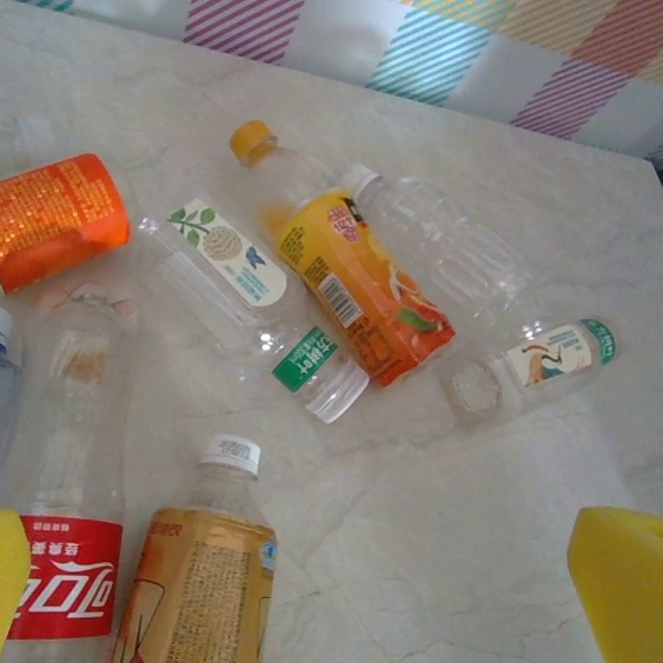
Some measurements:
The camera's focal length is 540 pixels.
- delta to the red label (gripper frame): left by 3.6 in, down by 4.1 in, forward by 3.7 in
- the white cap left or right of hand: left
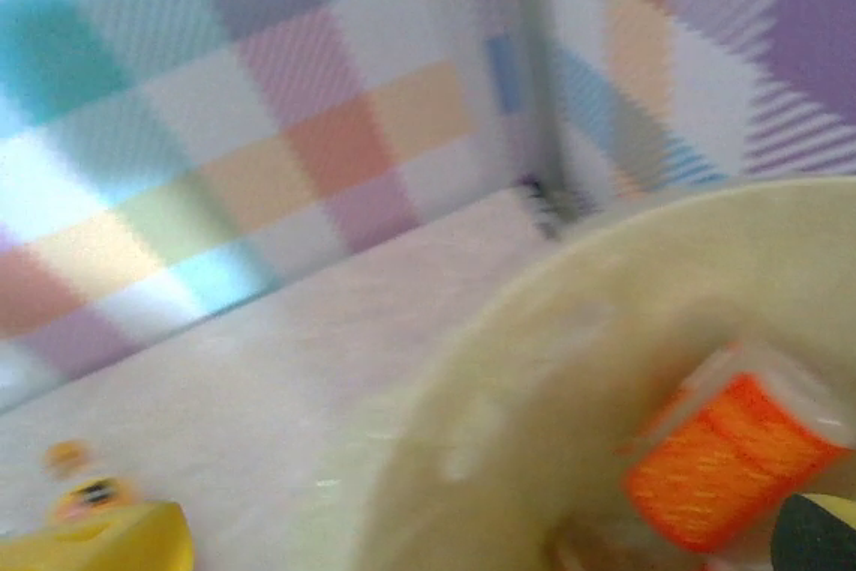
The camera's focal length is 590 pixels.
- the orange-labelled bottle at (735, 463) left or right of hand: right
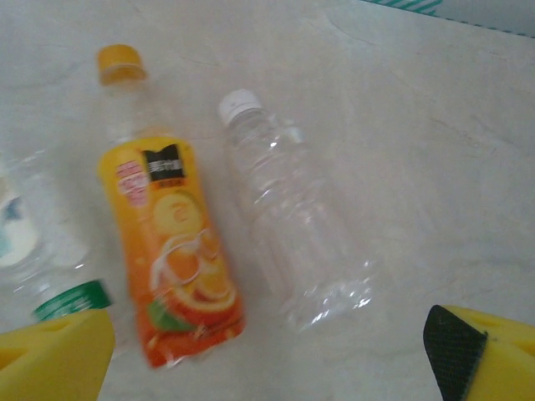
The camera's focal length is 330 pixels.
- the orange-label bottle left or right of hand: left
